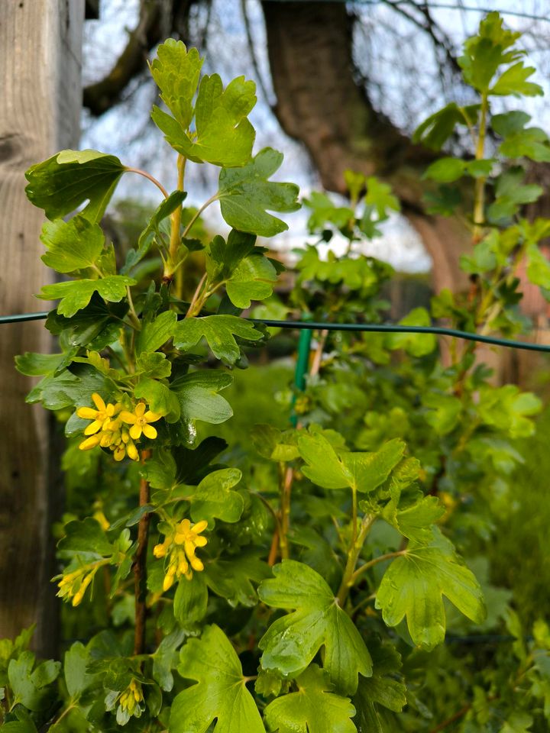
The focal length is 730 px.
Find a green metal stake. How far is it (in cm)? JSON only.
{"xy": [301, 367], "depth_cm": 56.7}
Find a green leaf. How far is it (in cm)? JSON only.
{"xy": [310, 628], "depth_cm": 33.7}
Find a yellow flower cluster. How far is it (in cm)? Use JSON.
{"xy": [117, 427], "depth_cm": 32.7}
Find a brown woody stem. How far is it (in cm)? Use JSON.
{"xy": [141, 569], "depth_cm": 38.1}
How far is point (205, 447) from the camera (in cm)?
37.6
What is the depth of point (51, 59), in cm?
45.9
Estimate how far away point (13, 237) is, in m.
0.468
